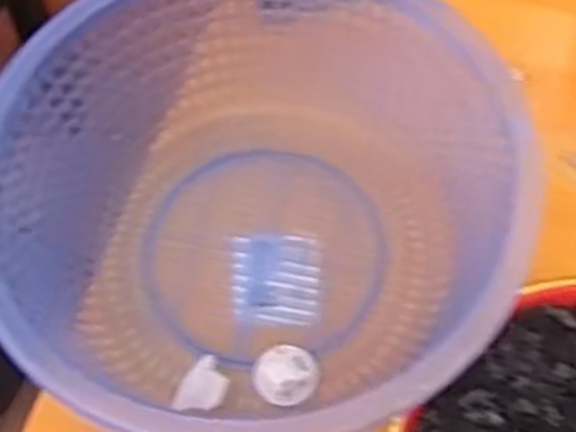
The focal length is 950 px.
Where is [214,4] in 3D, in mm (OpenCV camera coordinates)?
(-43, -123, 550)

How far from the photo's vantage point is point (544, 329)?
50.3cm

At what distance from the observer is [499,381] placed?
48.4 centimetres

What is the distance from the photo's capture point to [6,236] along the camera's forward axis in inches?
18.75

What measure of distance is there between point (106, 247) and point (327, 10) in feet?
0.62

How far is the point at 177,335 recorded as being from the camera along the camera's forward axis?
54.1 cm

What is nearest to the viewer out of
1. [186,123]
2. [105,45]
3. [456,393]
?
[456,393]

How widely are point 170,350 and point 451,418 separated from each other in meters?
0.16

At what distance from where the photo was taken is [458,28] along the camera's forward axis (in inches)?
19.51

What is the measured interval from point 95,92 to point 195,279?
12.2cm

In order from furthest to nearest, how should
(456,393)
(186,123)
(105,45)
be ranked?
(186,123), (105,45), (456,393)

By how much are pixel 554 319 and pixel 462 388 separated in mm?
67

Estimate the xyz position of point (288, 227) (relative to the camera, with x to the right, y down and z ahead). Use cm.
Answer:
(0.0, 0.7, 56.5)

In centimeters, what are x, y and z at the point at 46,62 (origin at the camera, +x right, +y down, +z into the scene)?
(-12.8, -8.2, 50.7)

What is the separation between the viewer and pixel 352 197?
0.57 meters

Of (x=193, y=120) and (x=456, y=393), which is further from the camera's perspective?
(x=193, y=120)

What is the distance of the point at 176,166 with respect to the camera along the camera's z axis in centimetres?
58.7

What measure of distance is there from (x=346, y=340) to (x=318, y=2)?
193 millimetres

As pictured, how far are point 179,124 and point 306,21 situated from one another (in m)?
0.10

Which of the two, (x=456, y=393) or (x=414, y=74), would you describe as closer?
(x=456, y=393)

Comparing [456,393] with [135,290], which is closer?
[456,393]

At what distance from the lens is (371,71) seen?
54.8 cm

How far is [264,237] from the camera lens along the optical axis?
55.7 cm
